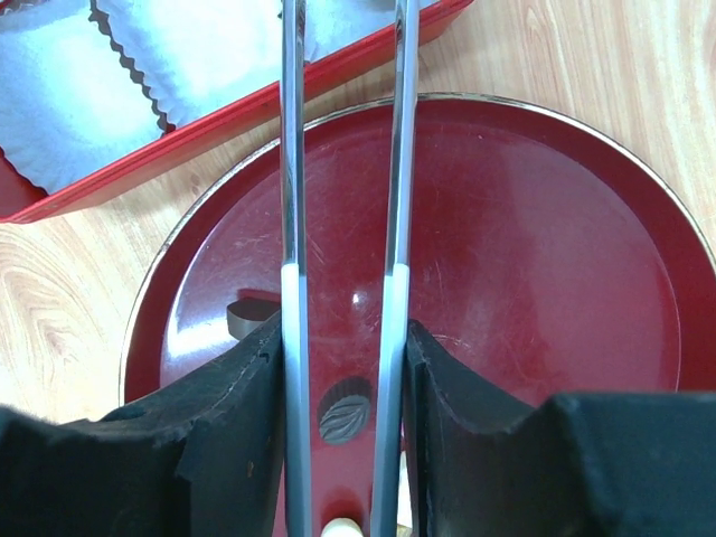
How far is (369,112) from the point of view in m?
0.205

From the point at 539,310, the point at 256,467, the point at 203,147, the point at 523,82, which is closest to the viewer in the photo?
the point at 256,467

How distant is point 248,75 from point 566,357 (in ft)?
0.700

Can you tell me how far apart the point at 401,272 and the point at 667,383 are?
0.222 meters

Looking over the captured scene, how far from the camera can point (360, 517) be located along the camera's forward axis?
27.1 cm

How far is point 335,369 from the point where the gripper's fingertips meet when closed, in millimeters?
107

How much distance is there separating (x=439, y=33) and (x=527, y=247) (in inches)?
4.33

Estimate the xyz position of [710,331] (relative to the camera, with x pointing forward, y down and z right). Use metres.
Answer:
(0.240, 0.032, 0.180)

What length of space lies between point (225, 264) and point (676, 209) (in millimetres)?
212

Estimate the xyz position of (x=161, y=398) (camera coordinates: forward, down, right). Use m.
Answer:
(0.086, 0.023, -0.035)

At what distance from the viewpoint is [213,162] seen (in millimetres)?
226

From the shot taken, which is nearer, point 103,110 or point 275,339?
point 275,339

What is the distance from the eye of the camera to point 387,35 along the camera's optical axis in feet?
0.522

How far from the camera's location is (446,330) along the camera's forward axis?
0.249m

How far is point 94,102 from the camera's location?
0.211 meters

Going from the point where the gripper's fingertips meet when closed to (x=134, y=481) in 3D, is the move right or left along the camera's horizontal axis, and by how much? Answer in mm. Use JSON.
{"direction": "left", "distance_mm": 21}

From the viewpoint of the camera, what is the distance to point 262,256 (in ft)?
0.768

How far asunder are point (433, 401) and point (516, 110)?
0.159 metres

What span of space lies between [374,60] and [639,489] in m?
0.192

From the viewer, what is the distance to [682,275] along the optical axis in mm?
239

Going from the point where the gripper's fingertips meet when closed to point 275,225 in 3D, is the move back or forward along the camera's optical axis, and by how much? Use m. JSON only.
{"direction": "forward", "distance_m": 0.081}

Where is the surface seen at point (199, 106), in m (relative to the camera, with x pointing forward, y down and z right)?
(0.207, -0.070, -0.068)

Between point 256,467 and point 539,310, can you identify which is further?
point 539,310

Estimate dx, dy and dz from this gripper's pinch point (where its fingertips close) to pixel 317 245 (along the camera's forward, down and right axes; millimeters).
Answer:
(85, -28, -16)

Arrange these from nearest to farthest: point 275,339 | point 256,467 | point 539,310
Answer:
point 256,467, point 275,339, point 539,310

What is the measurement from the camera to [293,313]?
0.398 feet

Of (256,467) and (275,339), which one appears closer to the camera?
(256,467)
